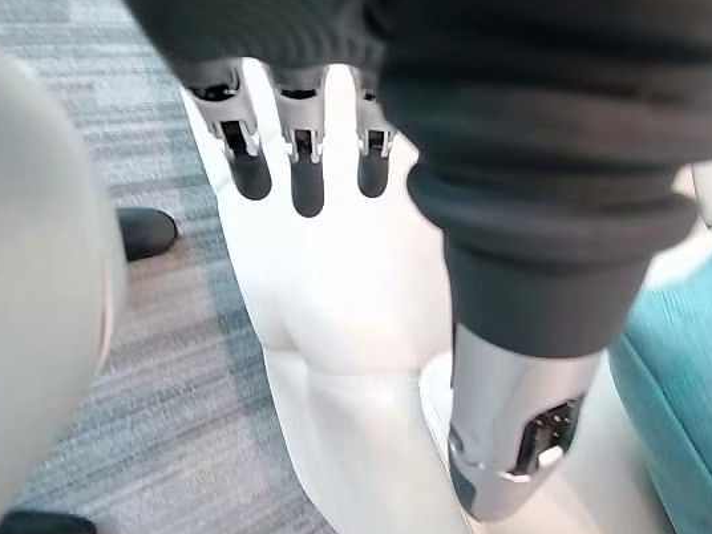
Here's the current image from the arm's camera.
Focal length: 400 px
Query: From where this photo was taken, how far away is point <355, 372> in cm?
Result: 32.9 cm.
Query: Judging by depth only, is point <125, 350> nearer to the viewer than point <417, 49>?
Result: no
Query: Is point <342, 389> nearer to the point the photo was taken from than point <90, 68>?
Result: yes
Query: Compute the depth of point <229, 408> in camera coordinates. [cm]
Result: Depth: 59.3 cm.
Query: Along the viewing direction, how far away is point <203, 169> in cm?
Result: About 62.1 cm from the camera.
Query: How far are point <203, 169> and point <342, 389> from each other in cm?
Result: They're about 43.0 cm apart.
